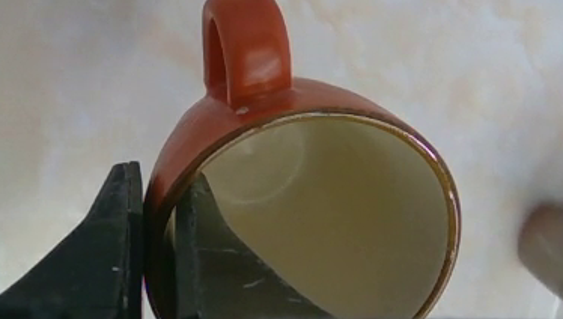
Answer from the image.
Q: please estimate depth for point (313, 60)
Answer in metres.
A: 0.269 metres.
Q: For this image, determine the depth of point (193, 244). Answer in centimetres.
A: 9.7 centimetres.
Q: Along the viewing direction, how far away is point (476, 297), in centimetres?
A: About 37.6 centimetres.
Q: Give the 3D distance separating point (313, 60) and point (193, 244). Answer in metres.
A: Just about 0.182 metres.
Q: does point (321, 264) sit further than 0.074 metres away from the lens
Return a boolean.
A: true
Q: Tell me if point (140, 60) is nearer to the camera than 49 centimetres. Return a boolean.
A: true
